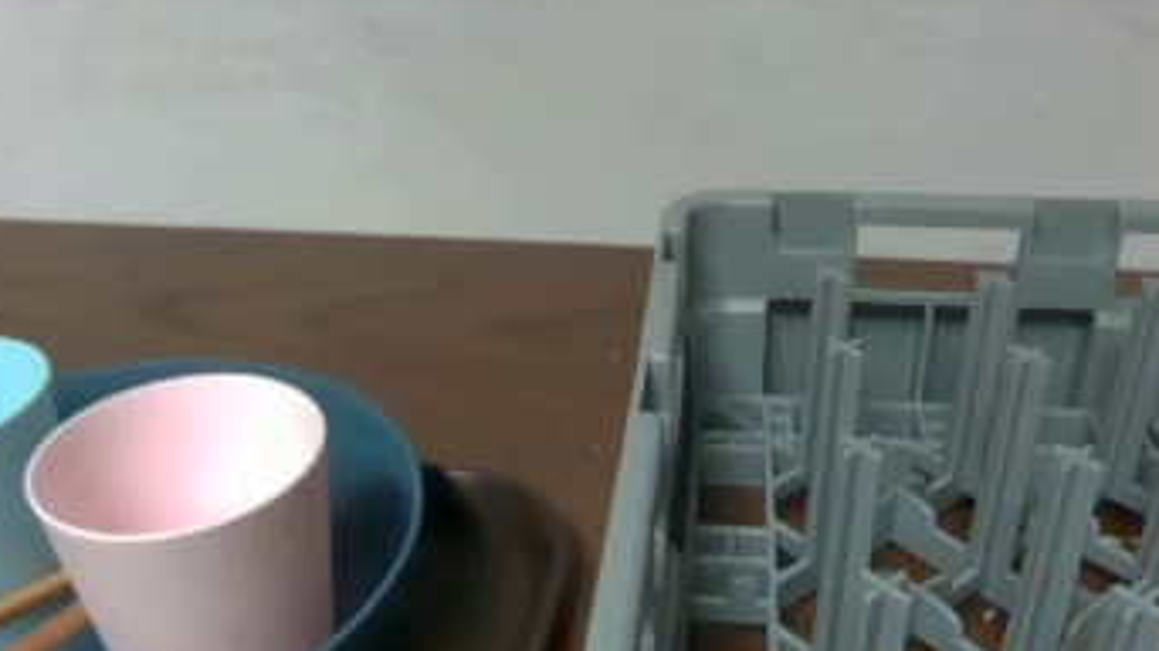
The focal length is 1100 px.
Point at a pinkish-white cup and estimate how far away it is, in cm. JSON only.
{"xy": [181, 472], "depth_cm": 31.2}
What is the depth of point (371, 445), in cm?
36.6
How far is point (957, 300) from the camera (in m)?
0.40
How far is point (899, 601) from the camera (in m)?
0.24
